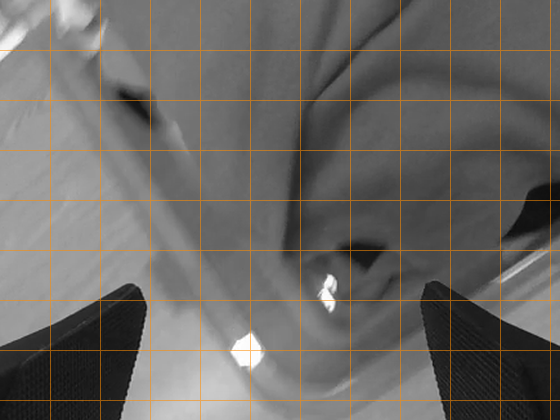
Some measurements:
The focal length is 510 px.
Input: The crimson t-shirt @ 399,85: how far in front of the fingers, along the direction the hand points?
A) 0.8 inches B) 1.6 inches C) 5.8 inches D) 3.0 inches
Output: D)
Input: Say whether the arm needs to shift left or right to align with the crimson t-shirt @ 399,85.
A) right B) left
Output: A)
